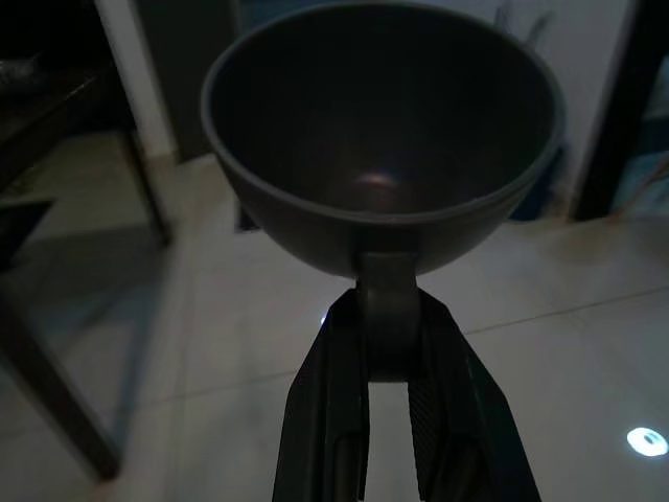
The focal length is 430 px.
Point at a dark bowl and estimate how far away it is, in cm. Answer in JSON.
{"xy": [382, 128], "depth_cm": 15.4}
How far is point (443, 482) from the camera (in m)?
0.08
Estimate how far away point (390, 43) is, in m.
0.13
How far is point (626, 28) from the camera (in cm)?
120.2
